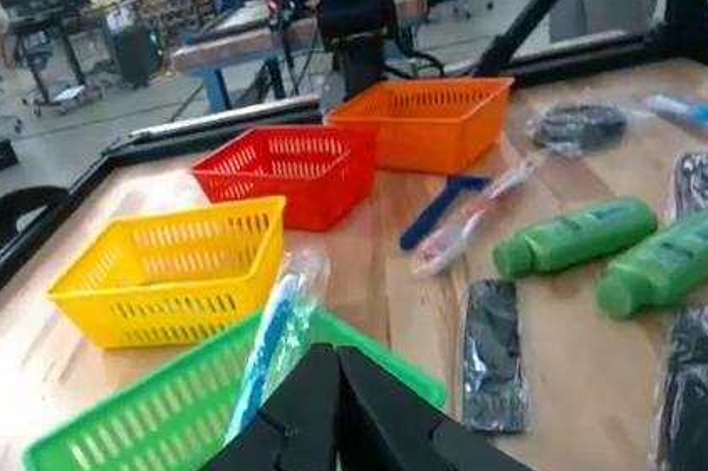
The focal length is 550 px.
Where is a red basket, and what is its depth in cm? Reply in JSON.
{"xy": [301, 163], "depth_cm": 54.7}
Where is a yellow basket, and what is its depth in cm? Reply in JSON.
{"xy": [188, 257], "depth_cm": 43.8}
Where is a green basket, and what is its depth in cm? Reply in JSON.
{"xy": [146, 434], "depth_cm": 25.9}
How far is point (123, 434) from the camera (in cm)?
25.4
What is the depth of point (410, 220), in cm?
44.3
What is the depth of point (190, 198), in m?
0.600
